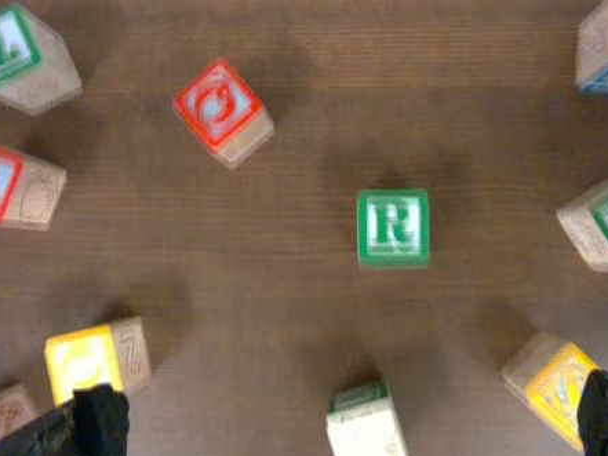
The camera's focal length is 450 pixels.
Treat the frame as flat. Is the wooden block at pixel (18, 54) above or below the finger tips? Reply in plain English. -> The wooden block at pixel (18, 54) appears above the finger tips in the frame.
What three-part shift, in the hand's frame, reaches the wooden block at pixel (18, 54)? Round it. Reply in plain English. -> The three-part move needed to put the fingertips on the wooden block at pixel (18, 54) is 15 cm to the left, 6 cm up and 15 cm forward.
